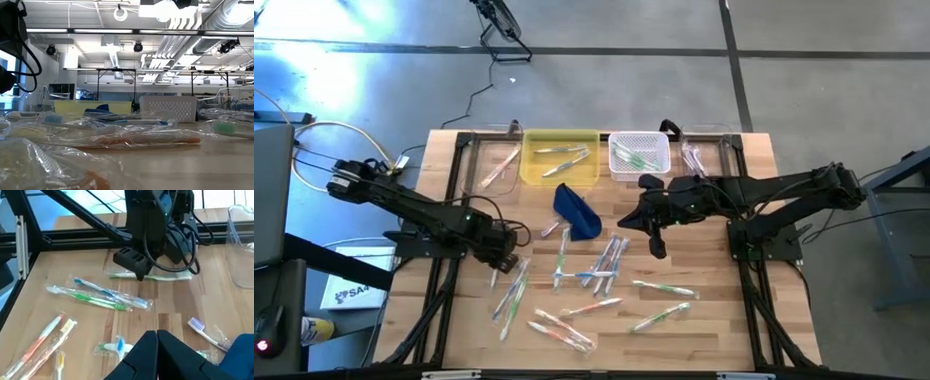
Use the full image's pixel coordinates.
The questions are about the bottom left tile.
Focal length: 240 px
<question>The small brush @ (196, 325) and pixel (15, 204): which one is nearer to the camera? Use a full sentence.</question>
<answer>In the depth comparison of the small brush @ (196, 325) and pixel (15, 204), the closer one is the small brush @ (196, 325).</answer>
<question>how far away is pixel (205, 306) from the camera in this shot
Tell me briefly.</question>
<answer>Pixel (205, 306) sits 475 millimetres from the camera.</answer>
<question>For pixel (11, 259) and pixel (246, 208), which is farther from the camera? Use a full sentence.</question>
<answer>Between pixel (246, 208) and pixel (11, 259), the one that lies farther from the camera is pixel (11, 259).</answer>
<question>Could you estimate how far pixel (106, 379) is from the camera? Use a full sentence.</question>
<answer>From the viewpoint of this photo, pixel (106, 379) is 62 millimetres away.</answer>
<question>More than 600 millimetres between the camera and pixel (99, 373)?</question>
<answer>no</answer>
